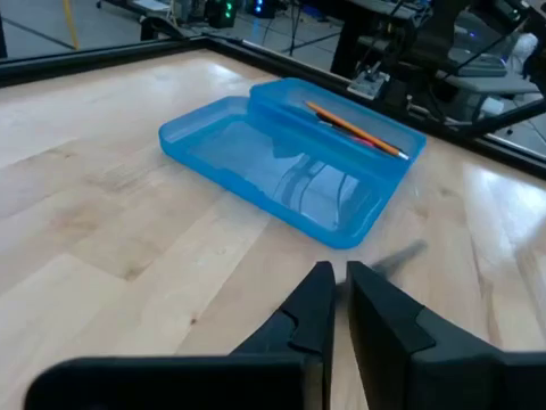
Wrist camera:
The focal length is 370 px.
pixel (233, 105) compared to the box at (325, 205), nearer: The box at (325, 205)
pixel (185, 205) depth (from camera): 30.4cm
estimated depth of pixel (152, 136): 38.5cm
Distance (pixel (43, 201), the box at (325, 205)): 22.5cm
pixel (94, 211) depth estimate: 27.3cm
sensor-to-pixel (40, 333) distance: 19.1cm
range to pixel (476, 78): 86.6cm
distance pixel (476, 78) to pixel (233, 105): 71.5cm
